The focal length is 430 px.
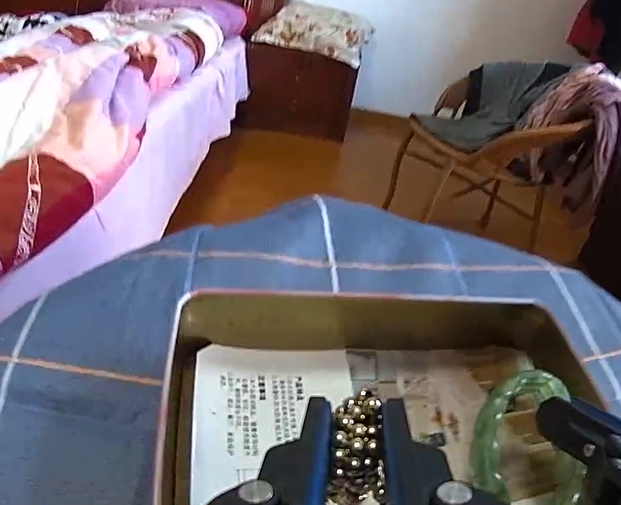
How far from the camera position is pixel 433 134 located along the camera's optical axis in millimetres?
1137

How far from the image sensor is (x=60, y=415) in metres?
0.162

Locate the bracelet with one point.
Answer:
(520,442)

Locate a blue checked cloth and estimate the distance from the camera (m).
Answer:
(40, 385), 0.170 m

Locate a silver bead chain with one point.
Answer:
(356, 442)

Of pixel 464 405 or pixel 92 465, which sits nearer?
pixel 92 465

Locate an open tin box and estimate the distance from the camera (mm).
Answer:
(366, 309), 207 mm

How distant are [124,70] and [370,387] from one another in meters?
0.809

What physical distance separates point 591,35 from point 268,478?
2359mm

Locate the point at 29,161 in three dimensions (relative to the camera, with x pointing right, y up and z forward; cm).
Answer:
(-37.2, 13.0, 46.6)

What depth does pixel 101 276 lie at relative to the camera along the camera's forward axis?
0.233 metres

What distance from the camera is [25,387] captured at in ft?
0.545

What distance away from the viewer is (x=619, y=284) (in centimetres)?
124.7

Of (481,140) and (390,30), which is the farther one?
(390,30)

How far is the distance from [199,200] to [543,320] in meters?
1.388

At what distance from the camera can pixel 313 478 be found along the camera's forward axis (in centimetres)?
7.6

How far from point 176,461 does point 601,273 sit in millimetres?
1675

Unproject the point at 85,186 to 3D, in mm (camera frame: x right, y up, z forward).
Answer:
(-312, 99, 530)

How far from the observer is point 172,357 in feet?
0.510

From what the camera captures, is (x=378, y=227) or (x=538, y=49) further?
(x=538, y=49)

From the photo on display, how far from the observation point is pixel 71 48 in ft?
3.543
